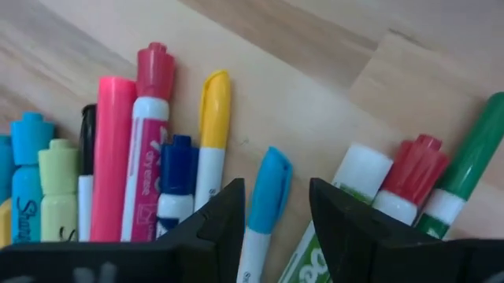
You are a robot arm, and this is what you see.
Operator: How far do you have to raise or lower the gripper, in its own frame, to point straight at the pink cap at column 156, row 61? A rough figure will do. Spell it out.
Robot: up: five centimetres
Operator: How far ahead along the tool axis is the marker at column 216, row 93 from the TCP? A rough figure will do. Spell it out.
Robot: three centimetres
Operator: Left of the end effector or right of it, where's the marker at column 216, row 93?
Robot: left
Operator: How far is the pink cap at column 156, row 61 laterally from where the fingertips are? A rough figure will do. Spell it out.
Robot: left: six centimetres
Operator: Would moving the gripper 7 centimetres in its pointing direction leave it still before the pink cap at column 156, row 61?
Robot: no
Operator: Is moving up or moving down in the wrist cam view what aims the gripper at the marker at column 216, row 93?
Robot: up
